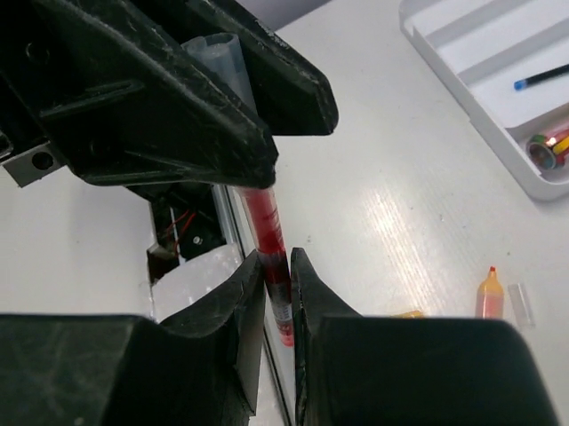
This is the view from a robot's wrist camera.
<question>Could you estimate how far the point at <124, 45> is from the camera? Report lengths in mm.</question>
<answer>Approx. 77 mm.</answer>
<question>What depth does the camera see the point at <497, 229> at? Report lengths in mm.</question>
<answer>Approx. 376 mm.</answer>
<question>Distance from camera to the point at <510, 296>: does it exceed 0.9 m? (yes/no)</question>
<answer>No.</answer>
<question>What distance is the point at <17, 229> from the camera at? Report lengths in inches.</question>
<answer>Approx. 25.6 in.</answer>
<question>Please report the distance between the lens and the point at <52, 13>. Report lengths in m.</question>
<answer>Approx. 0.087 m.</answer>
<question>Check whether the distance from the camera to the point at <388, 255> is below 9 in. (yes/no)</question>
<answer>No.</answer>
